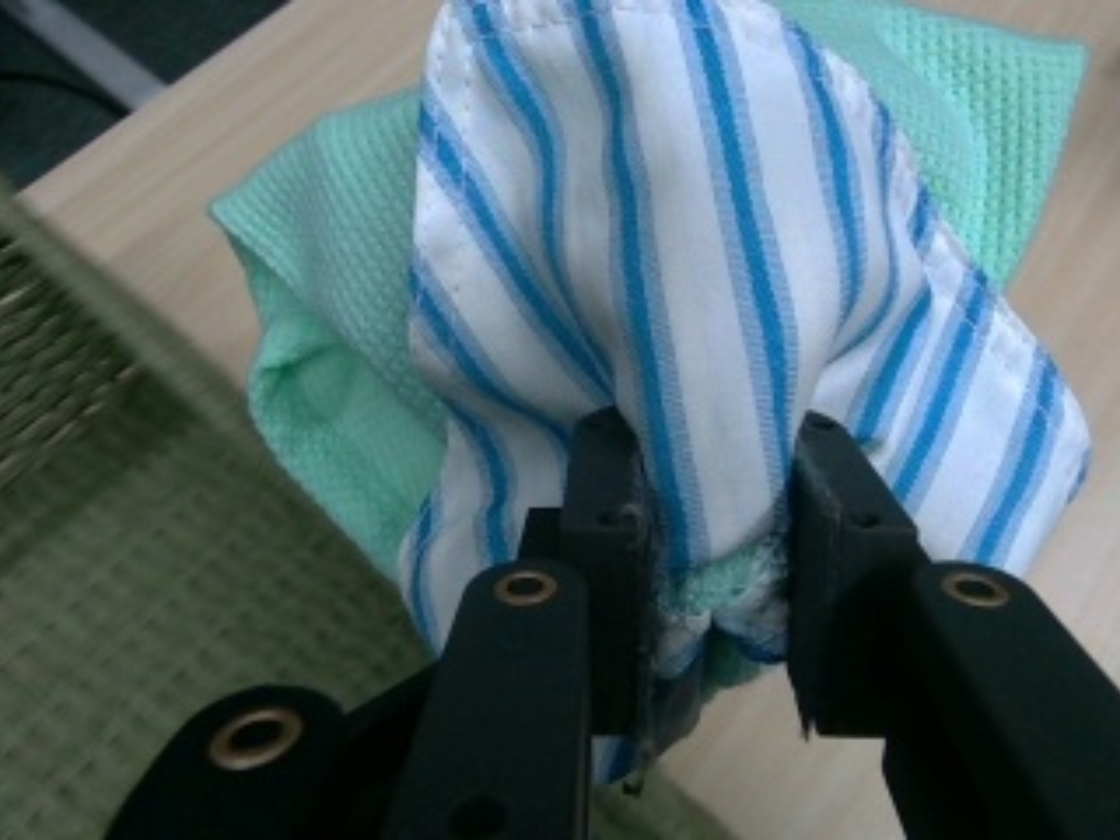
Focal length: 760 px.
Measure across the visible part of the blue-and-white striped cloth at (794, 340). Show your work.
Actual size ≈ 9.8 cm
Opposite edges: (410, 325), (1039, 351)
Size in the image = √((1039 - 410)² + (351 - 325)²) = 630 px
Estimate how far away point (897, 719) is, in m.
0.075
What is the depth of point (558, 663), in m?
0.061
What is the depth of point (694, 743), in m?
0.274
